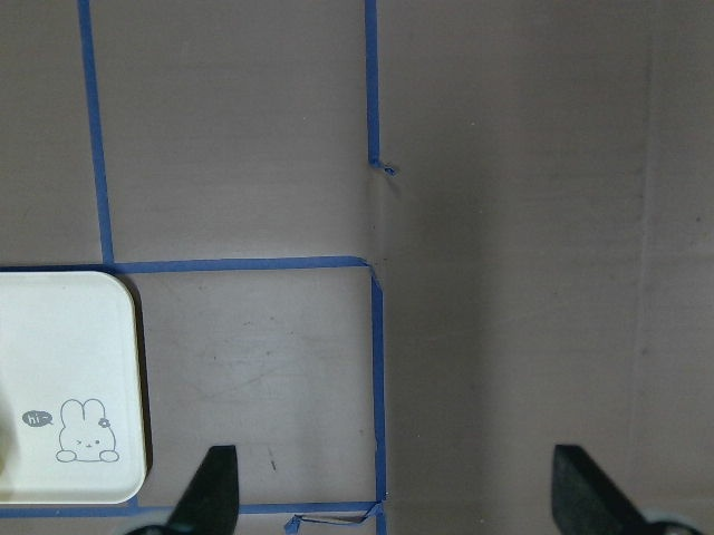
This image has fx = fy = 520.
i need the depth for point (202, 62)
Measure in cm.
~43.8 cm
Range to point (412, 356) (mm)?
~477 mm
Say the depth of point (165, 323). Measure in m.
~0.471 m
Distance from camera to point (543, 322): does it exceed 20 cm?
Yes
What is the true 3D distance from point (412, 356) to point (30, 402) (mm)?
~358 mm
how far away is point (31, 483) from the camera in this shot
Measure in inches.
~19.4 in
